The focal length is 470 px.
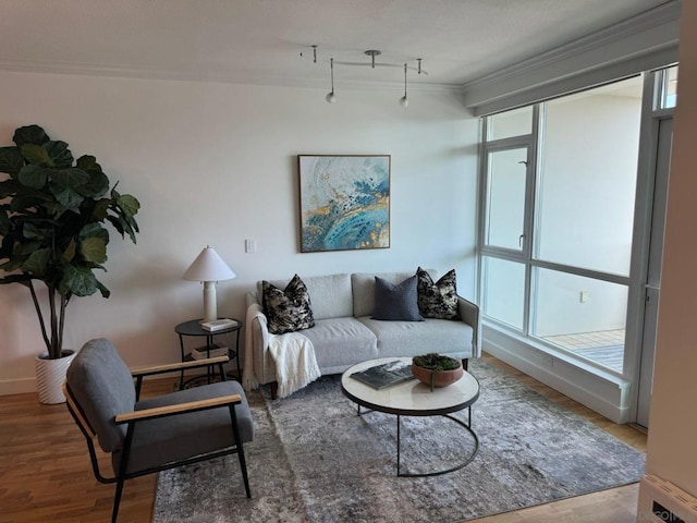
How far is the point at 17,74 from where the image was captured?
3.66m

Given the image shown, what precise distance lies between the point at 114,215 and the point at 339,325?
84.2 inches

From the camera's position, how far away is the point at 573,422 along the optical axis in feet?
10.7

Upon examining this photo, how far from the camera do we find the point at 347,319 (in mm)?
4246

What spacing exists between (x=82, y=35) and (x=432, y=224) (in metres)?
3.37

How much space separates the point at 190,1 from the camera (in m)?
2.53

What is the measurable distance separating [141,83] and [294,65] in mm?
1295

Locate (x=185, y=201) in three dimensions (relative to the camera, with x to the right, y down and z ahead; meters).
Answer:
(-1.43, -0.53, 4.12)

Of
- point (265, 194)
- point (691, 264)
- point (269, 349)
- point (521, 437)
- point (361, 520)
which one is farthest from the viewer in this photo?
point (265, 194)

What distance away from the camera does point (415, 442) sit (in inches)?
118

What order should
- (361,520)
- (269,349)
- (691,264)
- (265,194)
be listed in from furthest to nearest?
(265,194) → (269,349) → (361,520) → (691,264)

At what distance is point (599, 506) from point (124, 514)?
2.40 metres

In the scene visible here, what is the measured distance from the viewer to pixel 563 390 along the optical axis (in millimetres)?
3744

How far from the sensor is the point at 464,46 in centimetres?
341

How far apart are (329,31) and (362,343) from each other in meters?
2.31

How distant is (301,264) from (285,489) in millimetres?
2306

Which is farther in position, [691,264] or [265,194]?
[265,194]

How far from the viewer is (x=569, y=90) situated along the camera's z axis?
3.68m

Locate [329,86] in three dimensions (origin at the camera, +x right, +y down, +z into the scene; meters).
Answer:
(-0.18, -1.63, 4.38)

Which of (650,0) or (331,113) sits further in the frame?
(331,113)

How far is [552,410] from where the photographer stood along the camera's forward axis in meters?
3.46

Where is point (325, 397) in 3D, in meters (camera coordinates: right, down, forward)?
(-0.18, 1.07, 3.71)

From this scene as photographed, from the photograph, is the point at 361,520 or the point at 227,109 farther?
the point at 227,109
